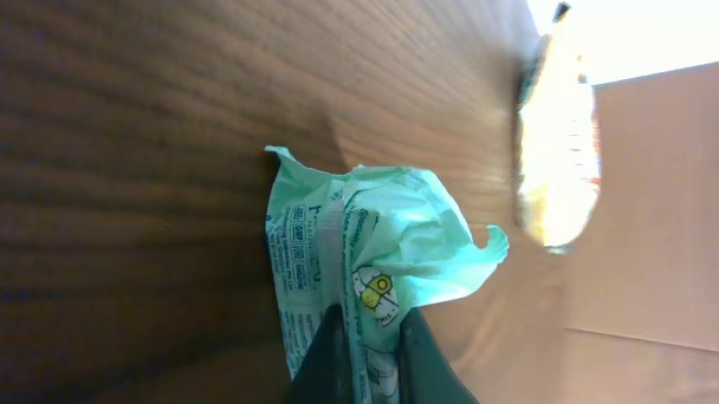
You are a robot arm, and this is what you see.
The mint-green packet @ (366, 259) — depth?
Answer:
Its depth is about 0.081 metres.
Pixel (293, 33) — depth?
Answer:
Its depth is about 0.115 metres.
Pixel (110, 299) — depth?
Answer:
Its depth is about 0.072 metres.
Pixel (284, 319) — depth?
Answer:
Its depth is about 0.103 metres.
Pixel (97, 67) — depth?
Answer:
Its depth is about 0.071 metres.
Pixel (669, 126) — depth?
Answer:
Its depth is about 0.591 metres.
